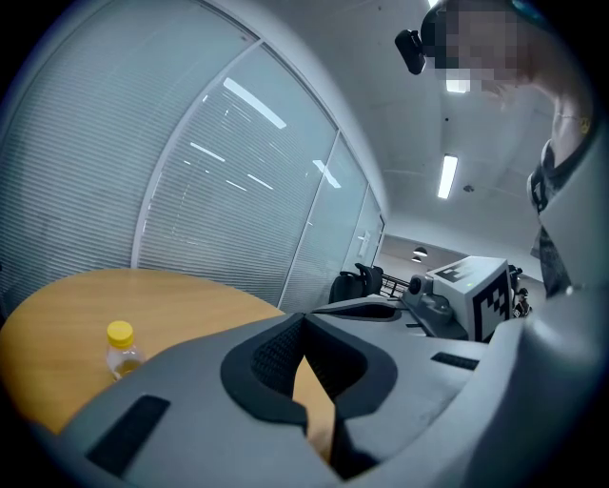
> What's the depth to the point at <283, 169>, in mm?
Roughly 982 millimetres.
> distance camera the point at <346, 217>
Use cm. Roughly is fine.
About 186 centimetres from the camera.
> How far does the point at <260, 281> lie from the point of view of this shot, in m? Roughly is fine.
Estimated at 1.11 metres.
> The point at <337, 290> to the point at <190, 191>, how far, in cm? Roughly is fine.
The distance is about 89 centimetres.
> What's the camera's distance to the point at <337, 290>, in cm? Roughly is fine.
62 centimetres, roughly.
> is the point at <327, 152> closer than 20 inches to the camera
nope
